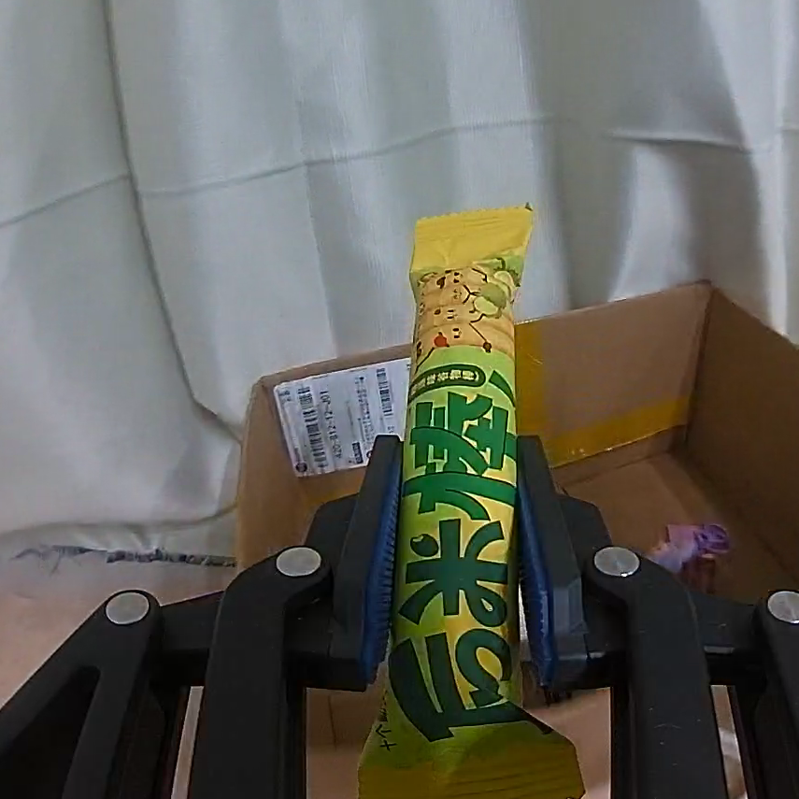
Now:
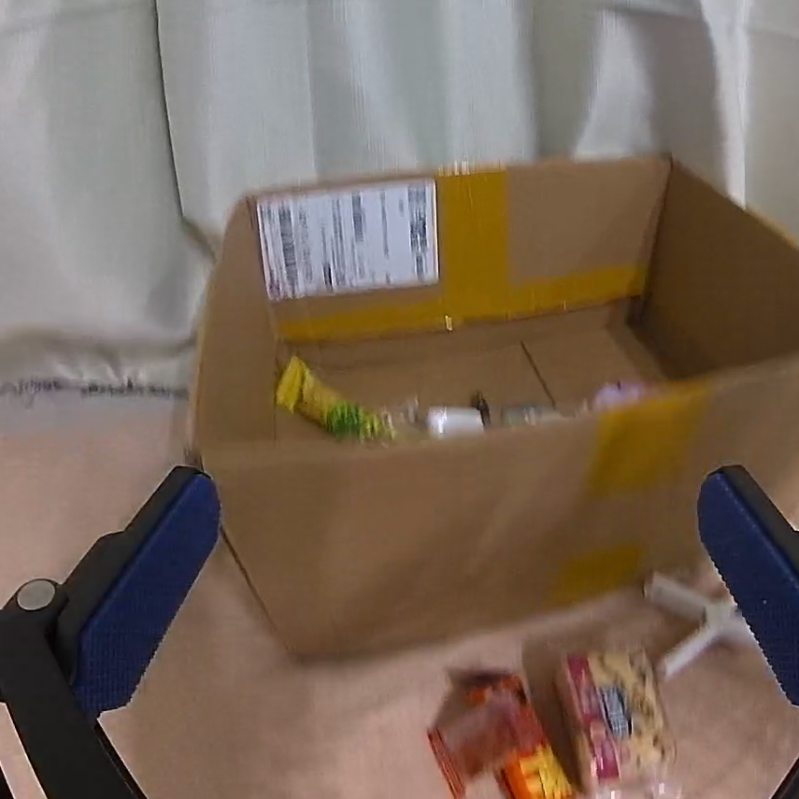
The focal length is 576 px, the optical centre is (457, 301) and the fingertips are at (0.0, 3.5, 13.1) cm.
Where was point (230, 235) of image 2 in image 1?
[250, 421]
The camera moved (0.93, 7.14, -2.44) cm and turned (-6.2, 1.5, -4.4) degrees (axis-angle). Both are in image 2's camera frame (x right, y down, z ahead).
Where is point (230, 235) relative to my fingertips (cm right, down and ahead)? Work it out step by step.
In image 1: (250, 421)
Lens distortion: too large to triangulate
Depth by eye ~ 32.0 cm
Right of the camera ~ -13.4 cm
Down from the camera ~ -3.9 cm
From the fingertips = (right, down, depth) - fingertips = (-13.4, -3.9, 32.0) - (0.0, 3.5, 13.1) = (-13.4, -7.4, 18.9) cm
Would the fingertips close on that exact spot? no
